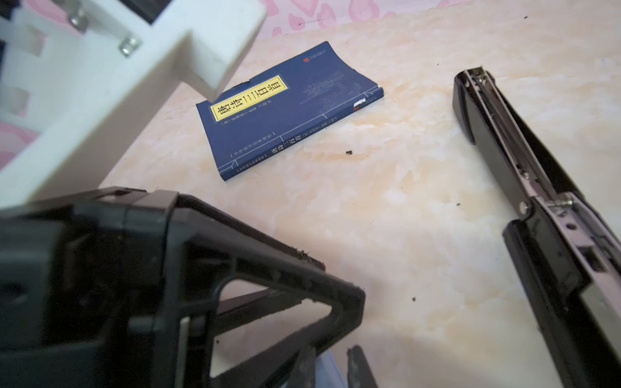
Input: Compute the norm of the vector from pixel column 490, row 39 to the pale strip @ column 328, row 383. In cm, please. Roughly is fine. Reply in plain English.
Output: The Euclidean distance from pixel column 490, row 39 to the pale strip @ column 328, row 383 measures 37 cm.
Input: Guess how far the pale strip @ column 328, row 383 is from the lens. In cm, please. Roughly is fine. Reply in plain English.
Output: The pale strip @ column 328, row 383 has a depth from the camera of 12 cm.
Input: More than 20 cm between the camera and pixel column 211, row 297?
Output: No
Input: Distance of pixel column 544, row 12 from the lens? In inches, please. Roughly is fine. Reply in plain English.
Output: Relative to the camera, pixel column 544, row 12 sits at a depth of 12 in.
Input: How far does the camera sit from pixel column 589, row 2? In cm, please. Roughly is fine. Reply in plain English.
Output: Relative to the camera, pixel column 589, row 2 sits at a depth of 29 cm.
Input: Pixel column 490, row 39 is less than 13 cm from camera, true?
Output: No
